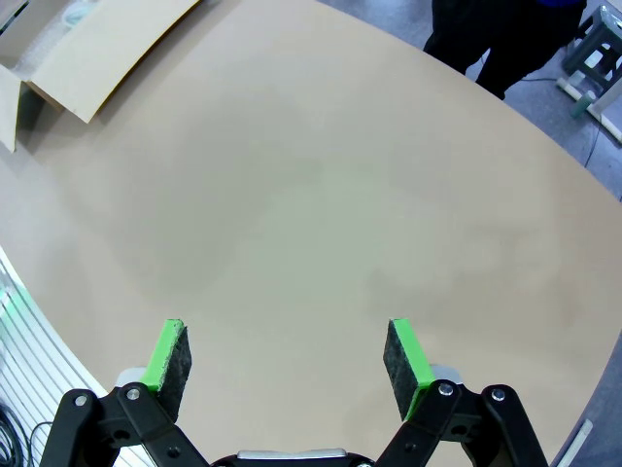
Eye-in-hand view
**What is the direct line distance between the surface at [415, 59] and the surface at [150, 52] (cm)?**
Around 39.2 cm.

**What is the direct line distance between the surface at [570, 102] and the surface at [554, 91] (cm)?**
Around 10.4 cm.

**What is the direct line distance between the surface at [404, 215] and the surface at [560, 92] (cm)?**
Around 170.6 cm.

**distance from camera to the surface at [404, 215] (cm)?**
37.3 cm.

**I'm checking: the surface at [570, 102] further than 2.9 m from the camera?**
no

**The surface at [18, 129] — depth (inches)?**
17.5 in, roughly.

